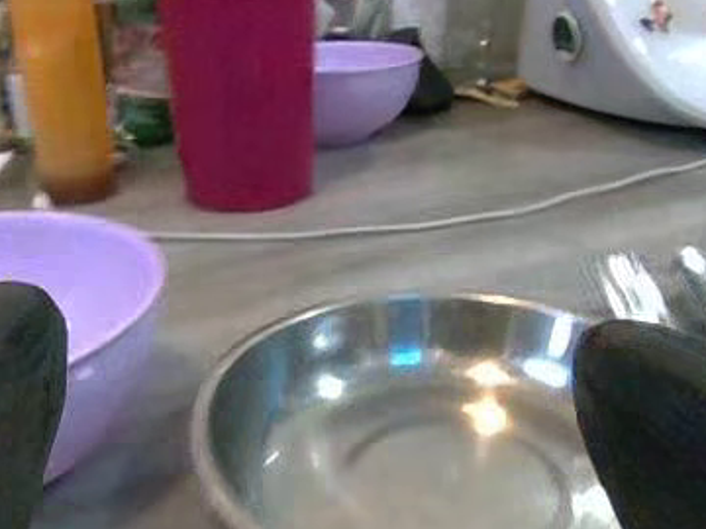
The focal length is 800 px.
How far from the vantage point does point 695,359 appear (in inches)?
3.39

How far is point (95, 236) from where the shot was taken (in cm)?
28.4

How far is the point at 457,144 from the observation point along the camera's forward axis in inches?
23.84

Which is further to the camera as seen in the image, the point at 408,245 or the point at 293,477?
the point at 408,245

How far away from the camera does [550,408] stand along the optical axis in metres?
0.275

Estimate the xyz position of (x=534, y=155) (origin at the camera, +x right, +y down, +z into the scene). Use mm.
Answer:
(126, -76, 577)

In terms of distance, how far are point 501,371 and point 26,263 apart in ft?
0.591

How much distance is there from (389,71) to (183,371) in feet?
1.098

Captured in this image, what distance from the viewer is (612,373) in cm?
9.6

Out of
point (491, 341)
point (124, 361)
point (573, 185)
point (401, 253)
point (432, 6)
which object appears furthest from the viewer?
point (432, 6)

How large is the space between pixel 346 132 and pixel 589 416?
0.509m

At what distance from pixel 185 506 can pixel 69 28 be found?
328 mm

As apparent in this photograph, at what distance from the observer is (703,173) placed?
54.0 centimetres

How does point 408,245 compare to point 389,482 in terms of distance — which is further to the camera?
point 408,245

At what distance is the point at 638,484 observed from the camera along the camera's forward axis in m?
0.090

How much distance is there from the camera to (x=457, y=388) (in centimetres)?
28.5

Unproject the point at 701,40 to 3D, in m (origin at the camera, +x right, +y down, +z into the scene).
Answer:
(0.239, -0.155, 0.579)

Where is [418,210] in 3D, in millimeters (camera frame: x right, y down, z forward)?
(38, -32, 480)

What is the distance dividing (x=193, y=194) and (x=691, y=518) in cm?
43.2

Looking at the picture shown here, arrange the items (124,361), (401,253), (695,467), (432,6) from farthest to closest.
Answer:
(432,6), (401,253), (124,361), (695,467)

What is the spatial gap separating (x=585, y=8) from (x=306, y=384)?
44.1cm

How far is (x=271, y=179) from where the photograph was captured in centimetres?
47.7

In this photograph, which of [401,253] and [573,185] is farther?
[573,185]
